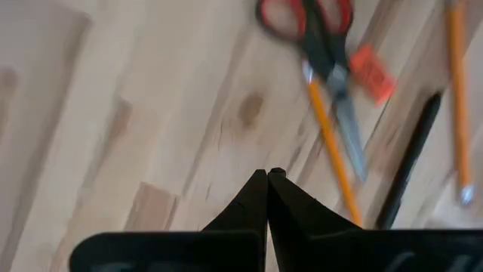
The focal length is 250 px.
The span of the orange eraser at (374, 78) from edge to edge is 2.3 centimeters.
